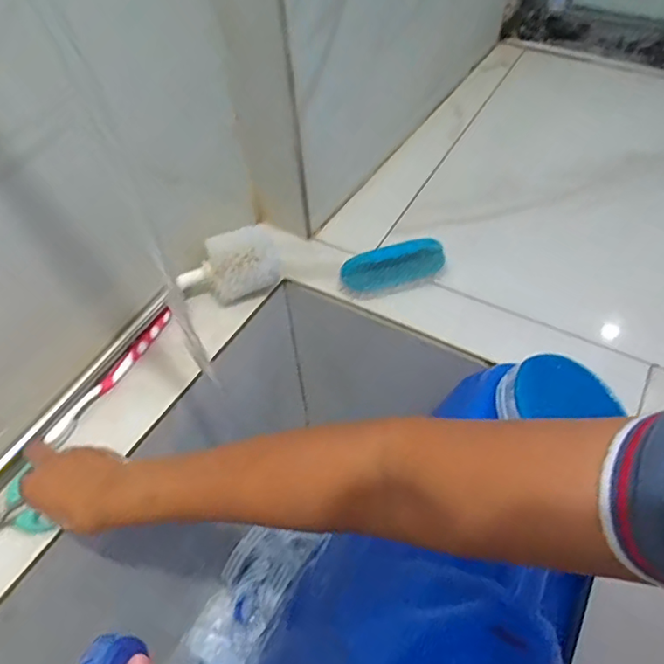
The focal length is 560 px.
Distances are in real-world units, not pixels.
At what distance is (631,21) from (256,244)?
0.783 metres

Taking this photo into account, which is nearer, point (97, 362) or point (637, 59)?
point (97, 362)

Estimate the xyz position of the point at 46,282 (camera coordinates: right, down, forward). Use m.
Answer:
(-0.243, -0.043, 0.491)

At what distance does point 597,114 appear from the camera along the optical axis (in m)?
1.049

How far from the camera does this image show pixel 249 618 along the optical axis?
791 millimetres

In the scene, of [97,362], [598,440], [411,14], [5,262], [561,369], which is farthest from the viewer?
[411,14]

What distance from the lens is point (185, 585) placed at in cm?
81.3

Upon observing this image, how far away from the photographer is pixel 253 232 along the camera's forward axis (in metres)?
0.610

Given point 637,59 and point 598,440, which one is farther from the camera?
point 637,59

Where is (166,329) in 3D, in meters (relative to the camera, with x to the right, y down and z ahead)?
(-0.177, -0.003, 0.614)

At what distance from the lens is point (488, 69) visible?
3.177 feet

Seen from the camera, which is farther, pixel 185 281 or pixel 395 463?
pixel 185 281

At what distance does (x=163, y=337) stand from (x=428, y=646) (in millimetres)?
398

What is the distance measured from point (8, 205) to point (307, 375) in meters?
0.464

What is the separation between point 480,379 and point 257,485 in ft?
0.921

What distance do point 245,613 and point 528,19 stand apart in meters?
1.054

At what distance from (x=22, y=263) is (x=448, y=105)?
66.2 centimetres

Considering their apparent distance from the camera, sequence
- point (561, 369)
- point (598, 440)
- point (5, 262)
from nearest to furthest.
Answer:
point (598, 440) < point (5, 262) < point (561, 369)

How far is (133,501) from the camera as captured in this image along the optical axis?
1.311ft

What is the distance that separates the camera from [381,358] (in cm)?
78.3

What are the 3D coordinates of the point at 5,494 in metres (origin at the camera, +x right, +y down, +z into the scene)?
(-0.287, 0.143, 0.515)

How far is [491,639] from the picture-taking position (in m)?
0.348

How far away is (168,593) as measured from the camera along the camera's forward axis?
0.804m
